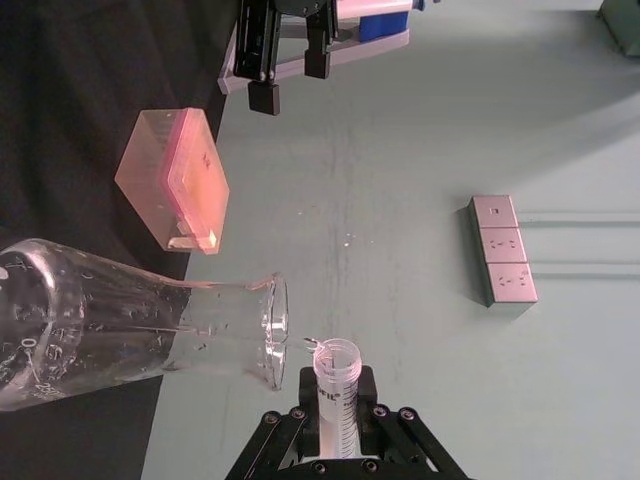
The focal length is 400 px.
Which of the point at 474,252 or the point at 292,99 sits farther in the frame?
the point at 292,99

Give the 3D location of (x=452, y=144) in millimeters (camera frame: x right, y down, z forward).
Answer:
(344, -248, 1010)

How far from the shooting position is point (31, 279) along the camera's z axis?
0.434ft

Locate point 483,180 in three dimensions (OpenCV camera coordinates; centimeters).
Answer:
(40.0, -14.7, 95.3)

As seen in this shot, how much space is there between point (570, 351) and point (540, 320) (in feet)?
0.244

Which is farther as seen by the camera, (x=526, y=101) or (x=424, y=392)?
(x=526, y=101)

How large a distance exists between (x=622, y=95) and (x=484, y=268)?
736 millimetres

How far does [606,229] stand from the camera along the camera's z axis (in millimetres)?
884

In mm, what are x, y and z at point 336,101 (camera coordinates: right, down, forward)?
(49, -387, 1090)

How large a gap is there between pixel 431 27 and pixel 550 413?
1.137 meters

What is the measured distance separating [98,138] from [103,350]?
20.6 centimetres

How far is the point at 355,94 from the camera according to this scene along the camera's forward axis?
1.102m

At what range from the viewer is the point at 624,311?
0.791 m

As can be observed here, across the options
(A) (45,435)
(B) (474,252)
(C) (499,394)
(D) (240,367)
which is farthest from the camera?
(B) (474,252)

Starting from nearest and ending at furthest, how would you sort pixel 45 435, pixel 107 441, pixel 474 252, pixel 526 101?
pixel 45 435 < pixel 107 441 < pixel 474 252 < pixel 526 101

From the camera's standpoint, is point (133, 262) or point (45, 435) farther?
point (133, 262)

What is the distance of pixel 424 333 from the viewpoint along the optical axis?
30.39 inches

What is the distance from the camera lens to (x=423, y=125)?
3.418ft

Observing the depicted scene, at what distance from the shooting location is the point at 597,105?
107.4 centimetres

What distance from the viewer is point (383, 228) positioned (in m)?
0.890

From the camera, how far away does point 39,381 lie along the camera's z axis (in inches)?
5.05

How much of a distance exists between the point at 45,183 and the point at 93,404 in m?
0.161

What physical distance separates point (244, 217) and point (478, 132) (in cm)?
64.6
